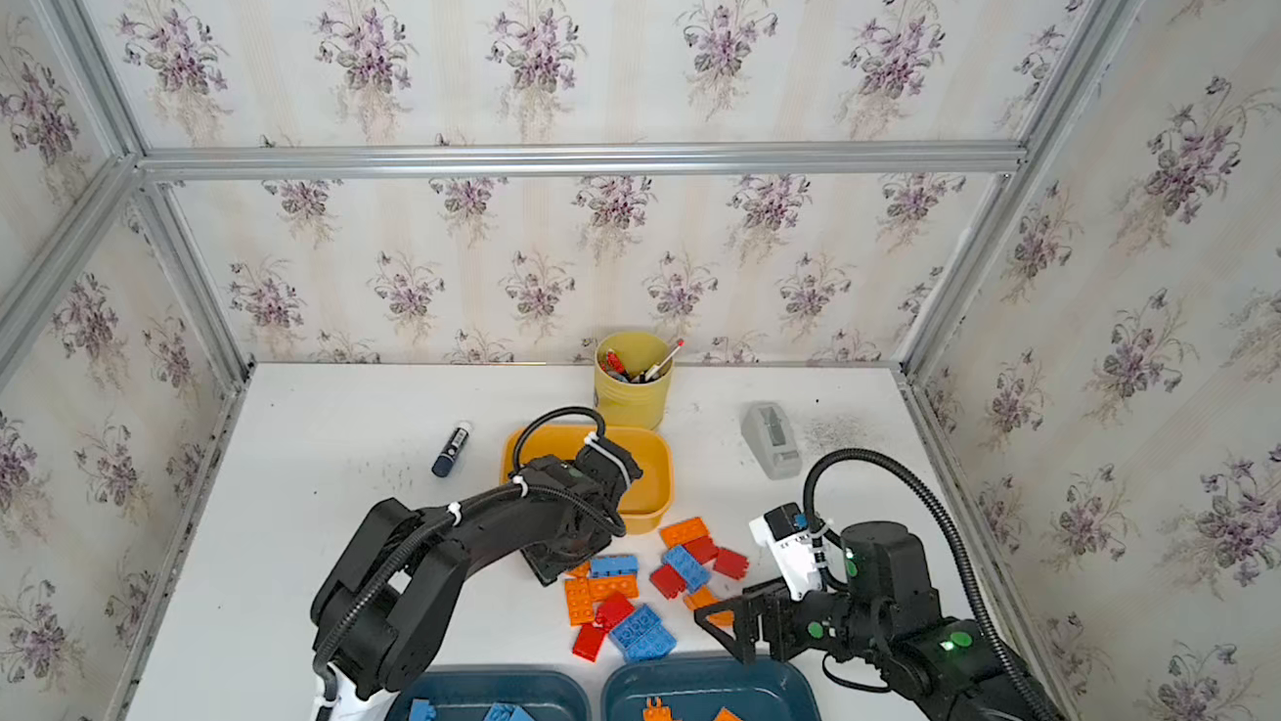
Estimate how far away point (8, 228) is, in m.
0.76
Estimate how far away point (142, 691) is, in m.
0.87
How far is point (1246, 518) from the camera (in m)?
0.71
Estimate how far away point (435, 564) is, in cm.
54.0
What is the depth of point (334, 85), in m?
0.93
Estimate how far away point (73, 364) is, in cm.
87.2
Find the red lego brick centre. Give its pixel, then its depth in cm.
(615, 608), 93.3 cm
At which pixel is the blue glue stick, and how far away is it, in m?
(452, 446), 1.095 m
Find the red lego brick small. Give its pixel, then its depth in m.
(588, 640), 0.914 m
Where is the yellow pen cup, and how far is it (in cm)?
(634, 369), 109.7 cm
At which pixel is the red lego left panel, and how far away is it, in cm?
(664, 578), 97.0 cm
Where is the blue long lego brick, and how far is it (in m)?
(696, 574), 0.962 m
